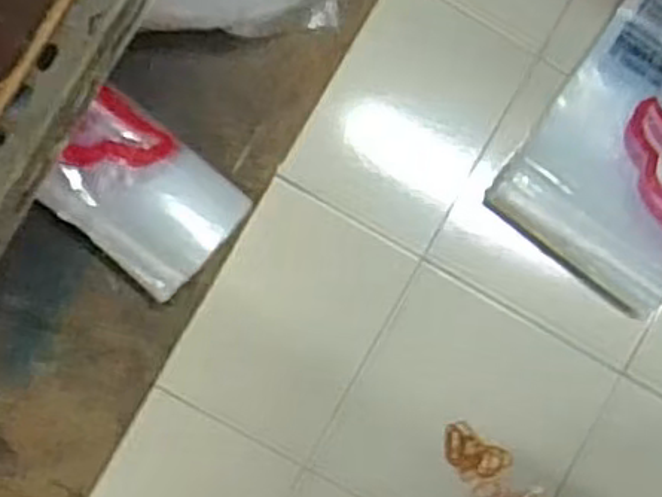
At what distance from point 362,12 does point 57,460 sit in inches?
27.15

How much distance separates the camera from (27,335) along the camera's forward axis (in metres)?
1.15

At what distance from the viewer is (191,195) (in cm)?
112.8

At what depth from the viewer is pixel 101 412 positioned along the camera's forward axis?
1.17 meters

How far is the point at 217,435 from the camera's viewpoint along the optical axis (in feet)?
3.87

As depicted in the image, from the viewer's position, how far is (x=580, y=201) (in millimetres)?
1178

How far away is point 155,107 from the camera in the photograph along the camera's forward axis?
1.16m

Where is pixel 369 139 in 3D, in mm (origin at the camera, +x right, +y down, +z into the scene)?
(52, -143, 1227)

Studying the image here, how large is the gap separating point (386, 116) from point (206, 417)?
453mm

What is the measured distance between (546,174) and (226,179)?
40.2cm

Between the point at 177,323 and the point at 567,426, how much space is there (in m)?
0.53

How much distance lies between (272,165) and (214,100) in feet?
0.36

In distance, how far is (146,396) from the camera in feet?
3.84

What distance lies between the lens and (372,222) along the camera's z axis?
1.22 metres

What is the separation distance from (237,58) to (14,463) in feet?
1.88

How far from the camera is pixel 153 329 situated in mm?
1163

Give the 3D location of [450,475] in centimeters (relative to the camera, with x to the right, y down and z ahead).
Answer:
(15.7, 30.0, 120.5)

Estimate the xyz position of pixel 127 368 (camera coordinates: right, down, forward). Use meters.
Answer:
(-0.252, 0.150, 1.167)
